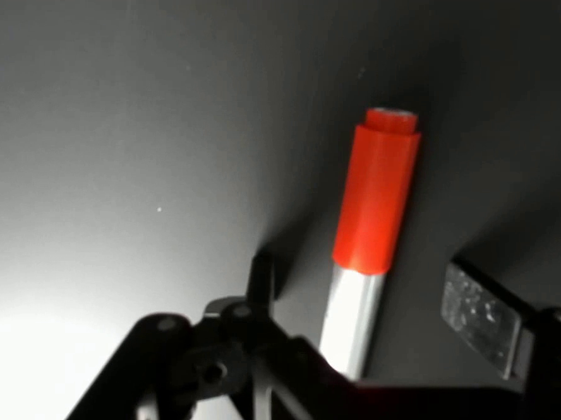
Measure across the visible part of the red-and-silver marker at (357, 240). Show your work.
Real size ≈ 1.8 cm
Endpoints: (336, 236), (395, 248)
Size in the image = √((395 - 336)² + (248 - 236)²) = 60 px
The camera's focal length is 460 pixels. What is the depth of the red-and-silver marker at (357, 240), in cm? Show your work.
Distance from the camera = focal length × real size / size in the image = 460 × 1.8 / 60 = 13.8 cm
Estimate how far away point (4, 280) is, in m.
0.17
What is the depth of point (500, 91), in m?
0.14
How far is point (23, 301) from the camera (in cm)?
17.3
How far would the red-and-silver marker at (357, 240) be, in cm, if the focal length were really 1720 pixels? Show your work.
Distance from the camera = focal length × real size / size in the image = 1720 × 1.8 / 60 = 51.6 cm
